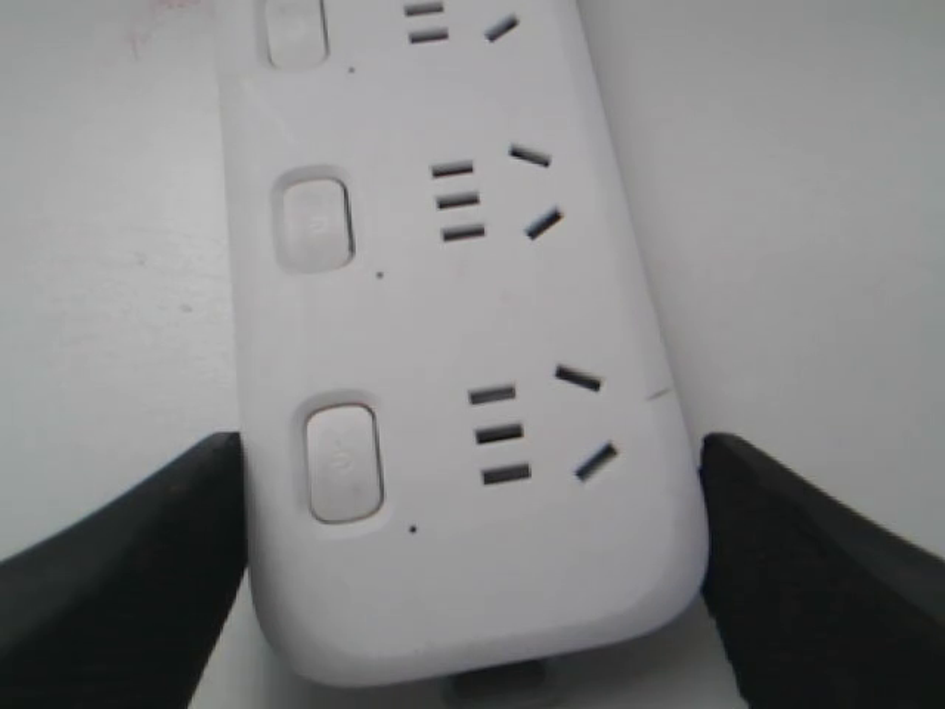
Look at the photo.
The longest visible dimension of the end switch at pixel column 344, row 463 is 1.7 cm.
To fit around the end switch at pixel column 344, row 463, the fingers should spread 1.1 cm.
The range from the camera to the end switch at pixel column 344, row 463 is 10.9 cm.
